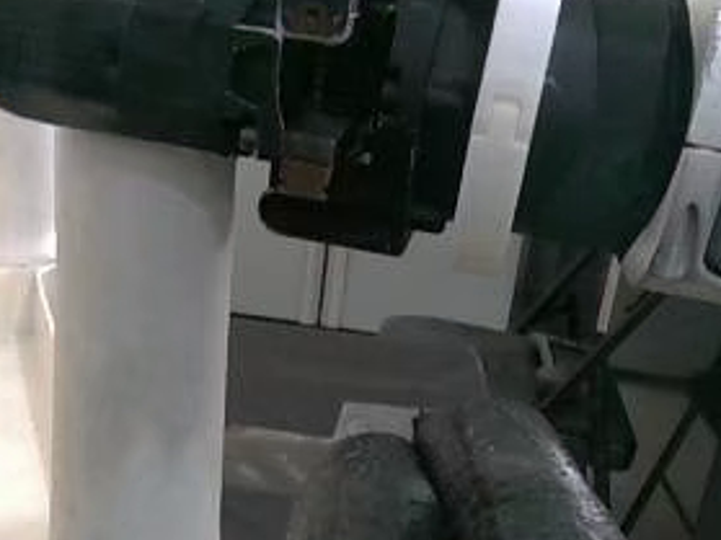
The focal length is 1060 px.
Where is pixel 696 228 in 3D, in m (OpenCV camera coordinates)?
(0.064, -0.007, 0.203)

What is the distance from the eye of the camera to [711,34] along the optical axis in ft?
0.627

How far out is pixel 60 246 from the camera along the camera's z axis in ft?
0.826

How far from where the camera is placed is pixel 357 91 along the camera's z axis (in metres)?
0.198

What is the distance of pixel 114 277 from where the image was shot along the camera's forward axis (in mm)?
241

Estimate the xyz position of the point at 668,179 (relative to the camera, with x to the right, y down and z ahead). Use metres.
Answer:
(0.057, -0.016, 0.200)

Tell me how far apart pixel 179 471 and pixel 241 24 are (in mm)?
120

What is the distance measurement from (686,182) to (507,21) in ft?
0.148

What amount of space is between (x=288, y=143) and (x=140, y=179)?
0.133 ft

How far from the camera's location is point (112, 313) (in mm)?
246

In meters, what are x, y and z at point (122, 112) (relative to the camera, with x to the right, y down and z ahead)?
(-0.047, -0.031, 0.215)

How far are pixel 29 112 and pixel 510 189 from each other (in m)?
0.105

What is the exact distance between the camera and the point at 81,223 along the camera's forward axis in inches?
9.44

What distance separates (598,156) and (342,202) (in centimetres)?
5.0

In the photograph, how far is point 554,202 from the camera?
0.204 m

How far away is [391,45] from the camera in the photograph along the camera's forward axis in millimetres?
194

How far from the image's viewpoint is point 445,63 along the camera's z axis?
194mm
